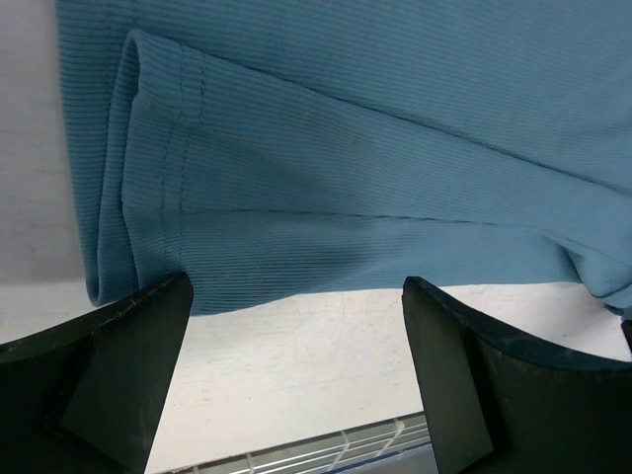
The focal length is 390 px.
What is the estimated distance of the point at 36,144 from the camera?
10.7 cm

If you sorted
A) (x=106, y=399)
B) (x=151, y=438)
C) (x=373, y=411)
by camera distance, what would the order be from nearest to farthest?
(x=106, y=399)
(x=151, y=438)
(x=373, y=411)

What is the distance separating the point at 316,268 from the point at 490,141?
94 millimetres

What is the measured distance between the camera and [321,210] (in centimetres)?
15.9

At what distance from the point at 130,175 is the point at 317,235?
0.07 meters

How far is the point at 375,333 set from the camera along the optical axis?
0.818 feet

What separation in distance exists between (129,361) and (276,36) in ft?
0.32

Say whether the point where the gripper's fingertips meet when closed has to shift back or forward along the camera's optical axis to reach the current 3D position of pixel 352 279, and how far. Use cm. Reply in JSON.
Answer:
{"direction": "forward", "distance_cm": 4.2}

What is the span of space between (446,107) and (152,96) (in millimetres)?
106

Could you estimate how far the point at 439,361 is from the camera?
0.11 metres

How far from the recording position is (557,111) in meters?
0.17

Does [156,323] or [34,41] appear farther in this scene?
[156,323]

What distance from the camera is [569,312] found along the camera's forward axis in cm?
35.2

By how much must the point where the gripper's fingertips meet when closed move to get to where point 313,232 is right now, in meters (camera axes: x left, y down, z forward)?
(-0.007, -0.020, 0.012)

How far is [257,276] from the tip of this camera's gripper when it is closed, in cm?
1.9

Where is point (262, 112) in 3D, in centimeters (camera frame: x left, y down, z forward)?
(1.4, -4.0, 11.9)

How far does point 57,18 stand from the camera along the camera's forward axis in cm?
8.9

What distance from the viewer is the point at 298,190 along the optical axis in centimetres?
14.8

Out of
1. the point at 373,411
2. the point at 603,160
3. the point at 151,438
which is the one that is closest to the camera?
the point at 151,438

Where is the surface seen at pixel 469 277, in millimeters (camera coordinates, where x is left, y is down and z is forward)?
(-97, 22, 233)

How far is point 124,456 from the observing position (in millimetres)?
100

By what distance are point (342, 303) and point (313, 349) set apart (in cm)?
4.1

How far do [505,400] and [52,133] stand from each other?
5.05 inches

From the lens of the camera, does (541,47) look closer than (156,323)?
No

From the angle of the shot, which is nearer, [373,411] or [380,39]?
[380,39]

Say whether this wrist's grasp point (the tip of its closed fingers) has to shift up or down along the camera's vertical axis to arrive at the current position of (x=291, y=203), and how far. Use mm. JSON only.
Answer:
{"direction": "up", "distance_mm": 31}

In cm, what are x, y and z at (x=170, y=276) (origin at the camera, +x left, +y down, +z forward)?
(4.9, 1.3, 13.8)
